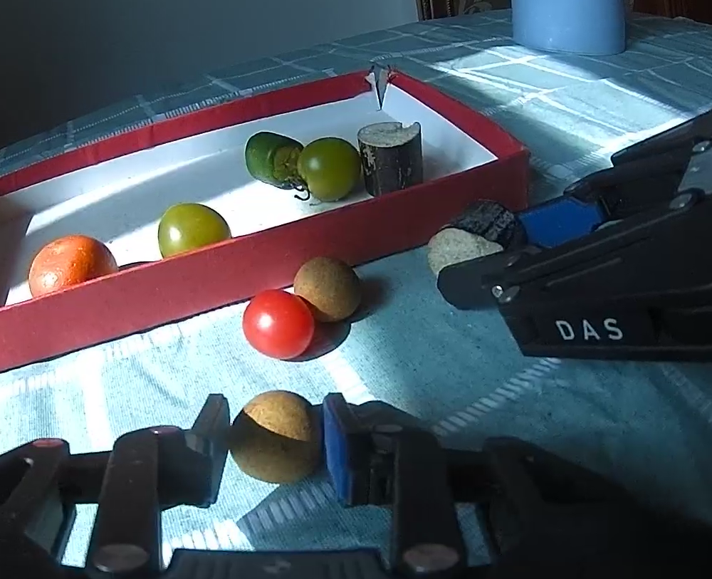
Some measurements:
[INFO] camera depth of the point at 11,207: 32.4 cm.
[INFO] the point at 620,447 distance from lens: 14.4 cm.
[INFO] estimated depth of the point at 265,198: 30.7 cm.
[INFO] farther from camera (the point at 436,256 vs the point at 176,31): The point at 176,31.
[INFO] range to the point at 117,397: 18.9 cm.
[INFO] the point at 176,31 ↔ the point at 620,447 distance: 114.4 cm.
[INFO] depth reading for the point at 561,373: 17.5 cm.
